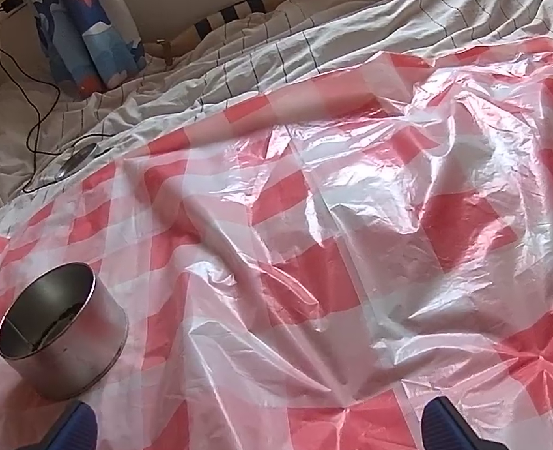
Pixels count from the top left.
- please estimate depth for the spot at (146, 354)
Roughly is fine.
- 25 centimeters.
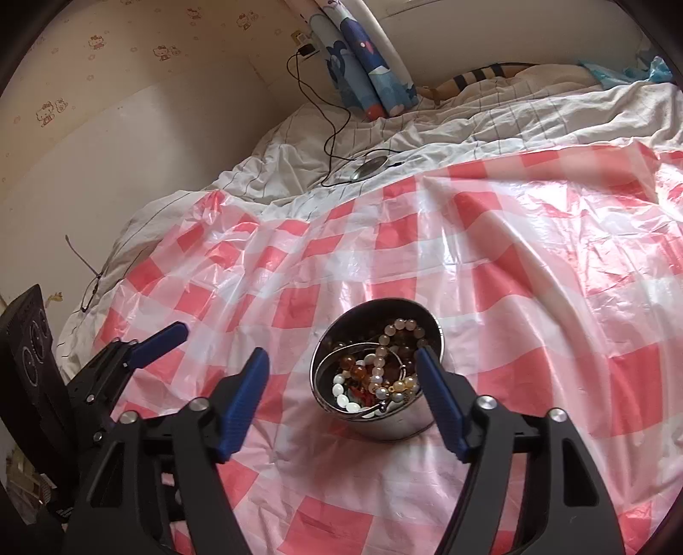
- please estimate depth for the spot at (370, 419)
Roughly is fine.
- 13 centimeters.
